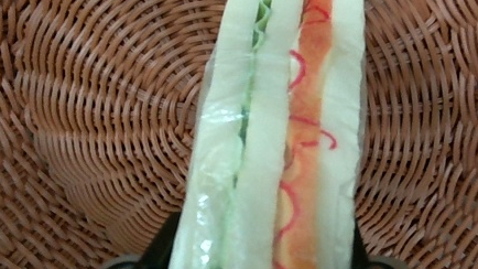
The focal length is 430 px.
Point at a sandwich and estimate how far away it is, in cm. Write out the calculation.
Position in the image: (284, 144)
Edge pixels: (195, 142), (359, 158)
Apparent span = sqrt((359 - 195)**2 + (158 - 142)**2) = 165 px
Actual span ~ 4.9 cm
Distance = focal length * actual span / apparent span = 430 * 4.9 / 165 = 12.8 cm
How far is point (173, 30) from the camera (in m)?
0.20
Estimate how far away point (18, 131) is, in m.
0.22
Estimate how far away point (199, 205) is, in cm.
11.8
